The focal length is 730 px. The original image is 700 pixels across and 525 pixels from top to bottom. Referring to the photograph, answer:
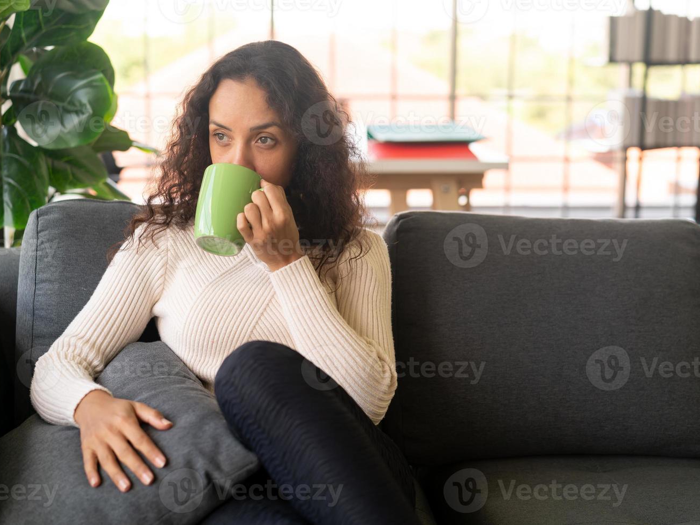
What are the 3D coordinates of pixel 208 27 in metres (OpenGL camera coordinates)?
(-1.01, 1.68, -5.21)

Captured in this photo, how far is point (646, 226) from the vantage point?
153cm

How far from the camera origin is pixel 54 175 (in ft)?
6.39

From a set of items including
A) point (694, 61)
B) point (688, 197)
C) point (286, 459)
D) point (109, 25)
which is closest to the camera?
point (286, 459)

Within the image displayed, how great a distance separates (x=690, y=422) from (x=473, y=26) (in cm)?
637

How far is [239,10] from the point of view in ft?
14.4

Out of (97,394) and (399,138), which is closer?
(97,394)

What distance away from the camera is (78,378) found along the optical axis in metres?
1.12

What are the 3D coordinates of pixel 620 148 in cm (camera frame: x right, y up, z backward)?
(162, 68, -433)

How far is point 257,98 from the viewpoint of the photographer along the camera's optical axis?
4.26ft

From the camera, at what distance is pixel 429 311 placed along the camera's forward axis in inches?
55.6

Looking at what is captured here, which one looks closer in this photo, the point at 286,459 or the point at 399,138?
the point at 286,459

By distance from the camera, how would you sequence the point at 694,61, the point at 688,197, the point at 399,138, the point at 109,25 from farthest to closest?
the point at 109,25 → the point at 688,197 → the point at 694,61 → the point at 399,138

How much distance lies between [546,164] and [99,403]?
8.26 m

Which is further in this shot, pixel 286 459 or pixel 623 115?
pixel 623 115

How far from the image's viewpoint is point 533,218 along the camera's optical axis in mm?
1539

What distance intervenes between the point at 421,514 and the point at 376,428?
260 millimetres

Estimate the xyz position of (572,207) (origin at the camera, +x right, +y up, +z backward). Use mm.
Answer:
(2004, 500, -6531)

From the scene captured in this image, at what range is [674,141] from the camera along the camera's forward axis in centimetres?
428

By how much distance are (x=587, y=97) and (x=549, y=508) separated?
17.4 feet

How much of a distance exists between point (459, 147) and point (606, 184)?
5978 millimetres

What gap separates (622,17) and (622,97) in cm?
46

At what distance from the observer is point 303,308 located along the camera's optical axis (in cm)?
120
